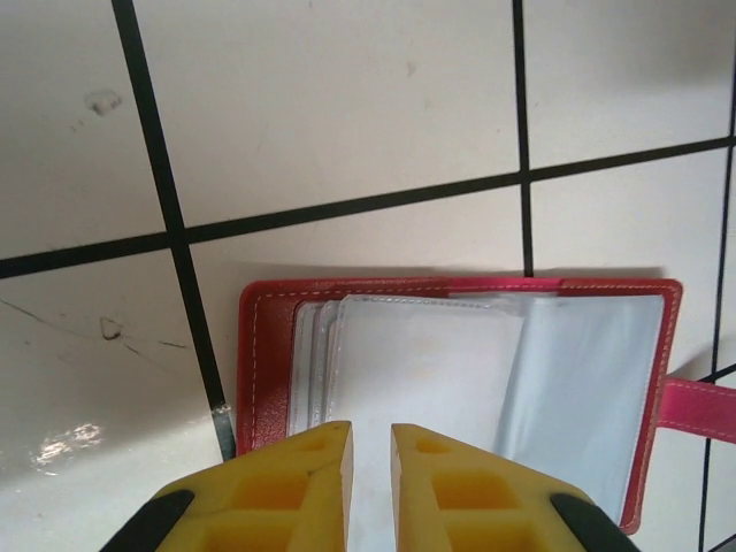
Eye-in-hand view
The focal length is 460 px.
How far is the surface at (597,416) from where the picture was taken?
6.3 inches

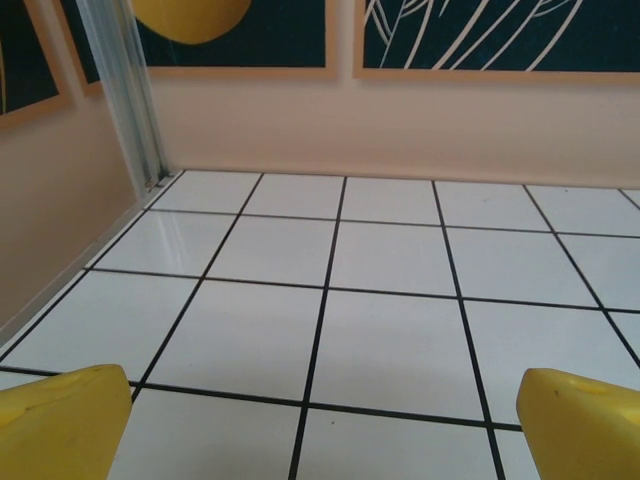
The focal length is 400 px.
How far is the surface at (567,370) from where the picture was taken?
9.3 inches

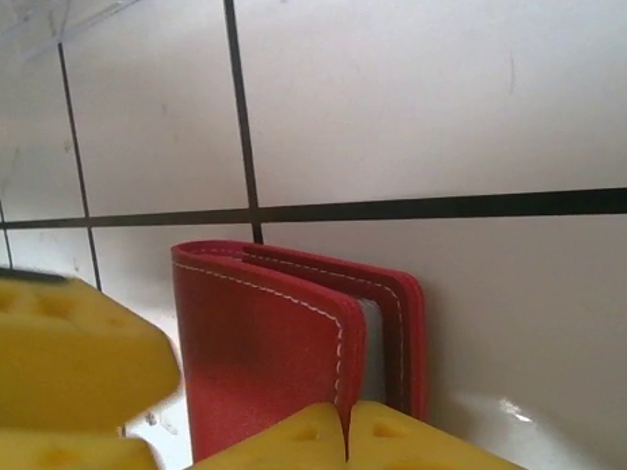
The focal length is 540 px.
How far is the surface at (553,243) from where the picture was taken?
3.4 inches

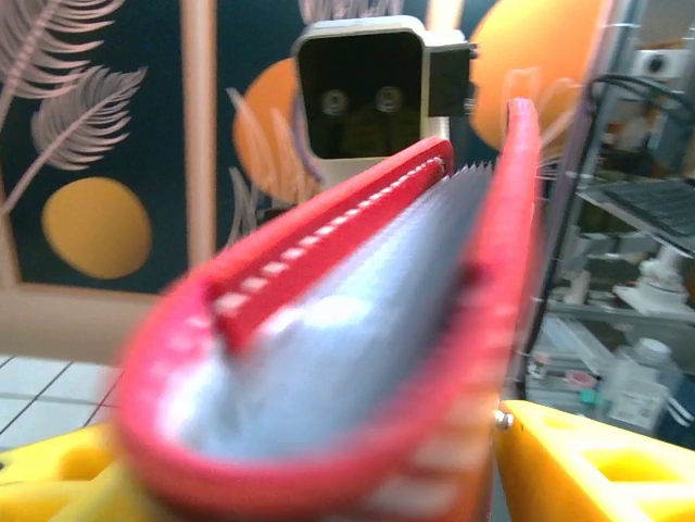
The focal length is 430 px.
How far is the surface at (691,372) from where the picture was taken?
45.0 inches

